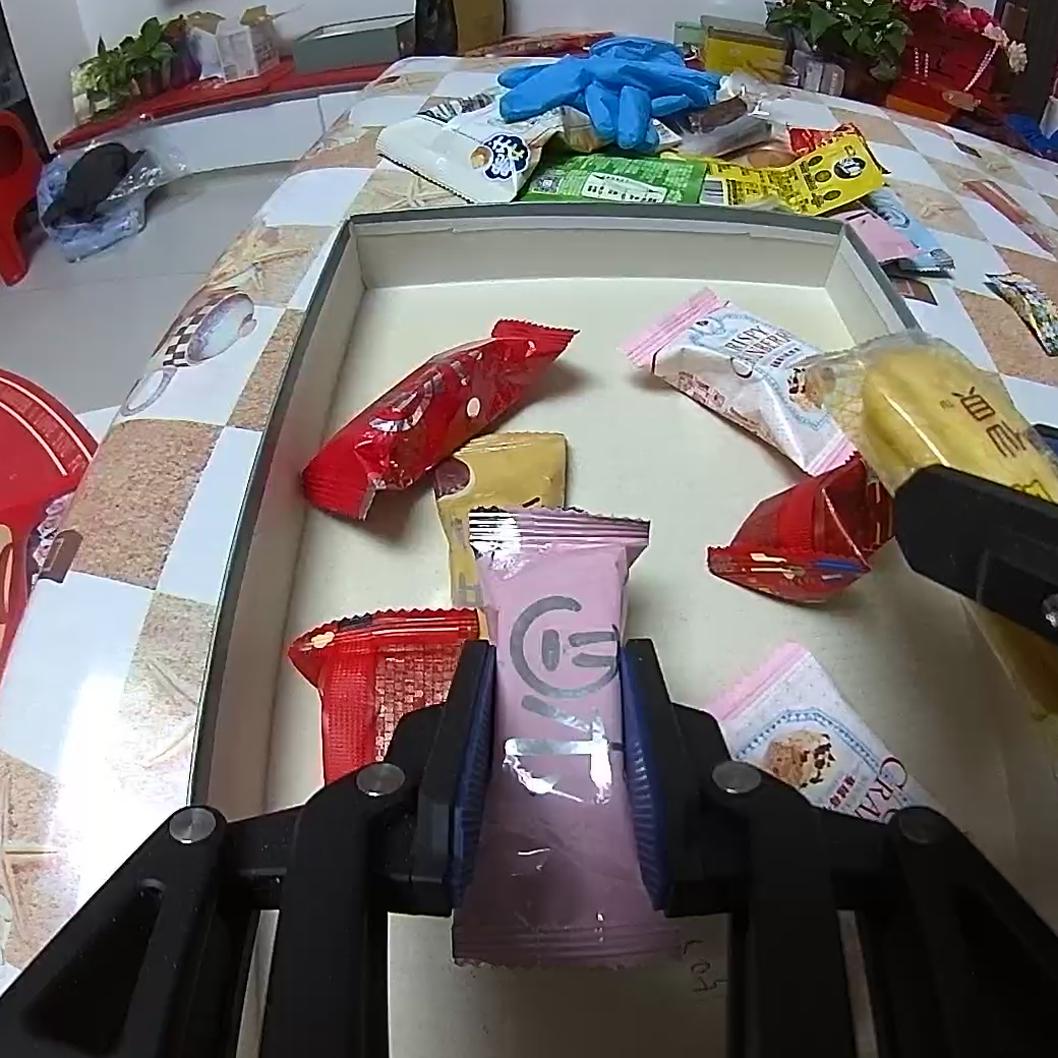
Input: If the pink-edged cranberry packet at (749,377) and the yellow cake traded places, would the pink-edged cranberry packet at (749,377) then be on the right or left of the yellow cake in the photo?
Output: right
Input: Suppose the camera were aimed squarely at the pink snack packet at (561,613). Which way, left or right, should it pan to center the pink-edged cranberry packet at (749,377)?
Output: right
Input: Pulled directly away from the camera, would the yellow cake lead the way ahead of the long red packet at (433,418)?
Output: no
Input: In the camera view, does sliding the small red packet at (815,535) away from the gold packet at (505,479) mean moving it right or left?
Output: right
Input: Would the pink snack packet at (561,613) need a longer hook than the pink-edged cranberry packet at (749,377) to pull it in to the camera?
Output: no
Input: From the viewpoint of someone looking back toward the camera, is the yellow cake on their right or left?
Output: left
